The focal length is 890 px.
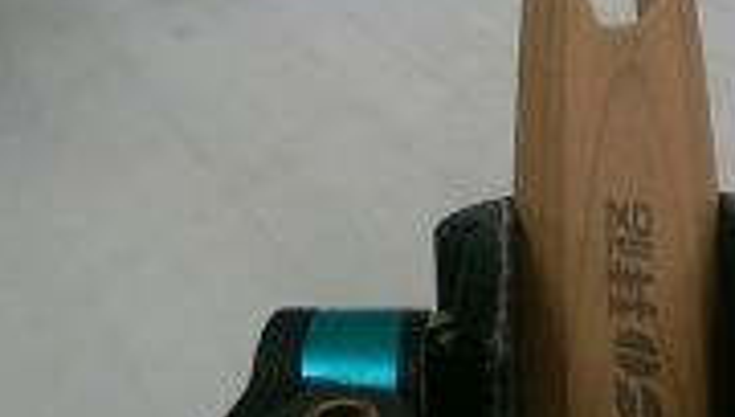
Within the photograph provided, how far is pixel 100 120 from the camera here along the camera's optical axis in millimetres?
331

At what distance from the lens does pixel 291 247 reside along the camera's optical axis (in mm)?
255

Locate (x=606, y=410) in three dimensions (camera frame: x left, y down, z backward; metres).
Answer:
(-0.023, 0.020, -0.083)

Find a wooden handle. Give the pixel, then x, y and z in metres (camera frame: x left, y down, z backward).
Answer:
(622,218), at (-0.026, 0.001, -0.088)

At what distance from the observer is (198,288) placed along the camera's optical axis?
0.837ft

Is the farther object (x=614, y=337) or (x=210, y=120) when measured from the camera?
(x=210, y=120)

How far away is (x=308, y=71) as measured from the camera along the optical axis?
31.6 centimetres

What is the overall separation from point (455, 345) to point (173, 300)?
19.1 cm

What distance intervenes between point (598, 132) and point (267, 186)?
0.633 ft

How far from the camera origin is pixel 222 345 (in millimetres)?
237

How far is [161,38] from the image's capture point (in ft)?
1.180

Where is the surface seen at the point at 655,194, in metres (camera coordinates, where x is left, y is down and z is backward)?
(-0.030, -0.002, -0.089)

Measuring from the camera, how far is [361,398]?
7.3 centimetres

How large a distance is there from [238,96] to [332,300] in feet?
0.353

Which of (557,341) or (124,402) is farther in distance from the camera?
(124,402)

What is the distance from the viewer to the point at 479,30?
302mm

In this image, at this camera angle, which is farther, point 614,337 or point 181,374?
point 181,374

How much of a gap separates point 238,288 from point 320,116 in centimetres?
7.1
